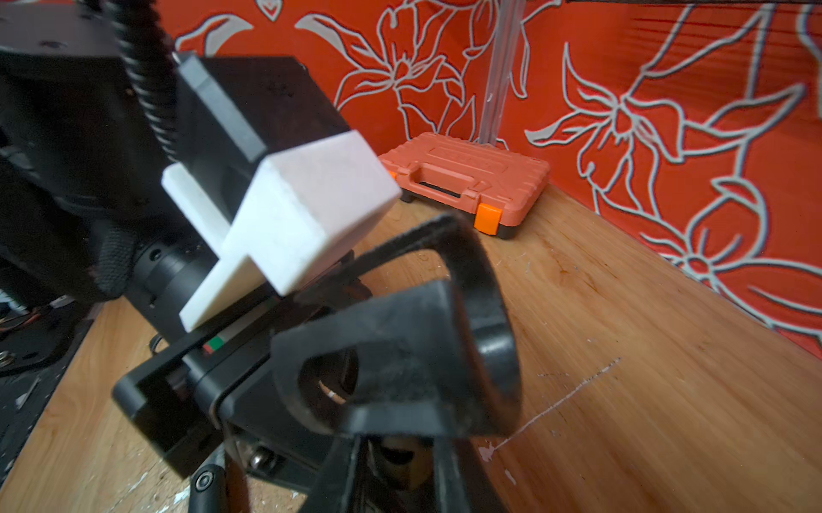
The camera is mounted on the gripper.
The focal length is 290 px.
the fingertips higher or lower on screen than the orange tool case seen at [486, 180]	lower
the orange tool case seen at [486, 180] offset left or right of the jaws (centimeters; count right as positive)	13.0
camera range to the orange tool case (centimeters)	45.8
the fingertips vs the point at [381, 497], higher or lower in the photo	higher
